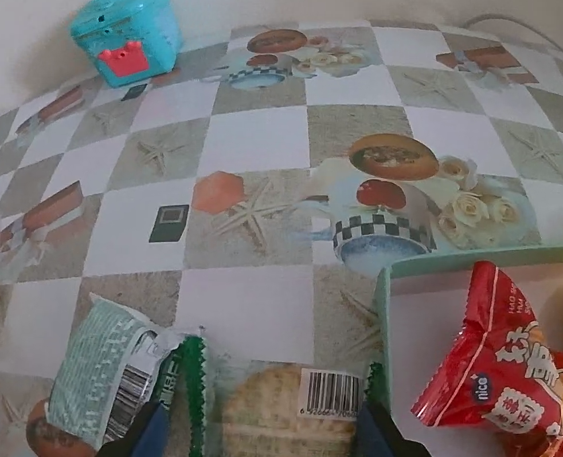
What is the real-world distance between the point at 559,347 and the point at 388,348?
102 mm

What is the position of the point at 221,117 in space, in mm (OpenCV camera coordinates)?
(-41, -81, 242)

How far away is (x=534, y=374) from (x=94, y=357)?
0.554 ft

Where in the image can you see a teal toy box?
[127,31]

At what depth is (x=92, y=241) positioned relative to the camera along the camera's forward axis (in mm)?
197

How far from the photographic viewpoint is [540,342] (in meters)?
0.093

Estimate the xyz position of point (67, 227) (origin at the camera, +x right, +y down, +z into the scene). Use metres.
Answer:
(-0.142, -0.008, 0.208)

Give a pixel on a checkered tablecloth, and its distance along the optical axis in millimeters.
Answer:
[253, 152], 216 millimeters

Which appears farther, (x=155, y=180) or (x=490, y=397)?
(x=155, y=180)

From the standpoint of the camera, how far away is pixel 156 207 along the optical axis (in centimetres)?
20.2

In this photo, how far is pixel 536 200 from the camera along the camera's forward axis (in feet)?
0.583

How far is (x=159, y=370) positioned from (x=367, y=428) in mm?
83

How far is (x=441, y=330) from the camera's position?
0.141 meters

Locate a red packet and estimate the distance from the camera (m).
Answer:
(505, 369), 0.094 m

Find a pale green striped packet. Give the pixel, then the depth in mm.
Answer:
(98,363), 125 mm

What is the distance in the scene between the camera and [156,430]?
88 millimetres

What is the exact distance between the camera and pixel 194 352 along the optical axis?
134 mm

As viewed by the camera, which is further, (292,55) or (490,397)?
(292,55)

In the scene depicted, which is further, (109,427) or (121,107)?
(121,107)

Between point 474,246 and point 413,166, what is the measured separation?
0.059m

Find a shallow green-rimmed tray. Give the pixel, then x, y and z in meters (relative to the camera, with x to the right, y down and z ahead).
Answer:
(385, 312), at (0.039, 0.029, 0.123)

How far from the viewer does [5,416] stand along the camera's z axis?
14.0cm
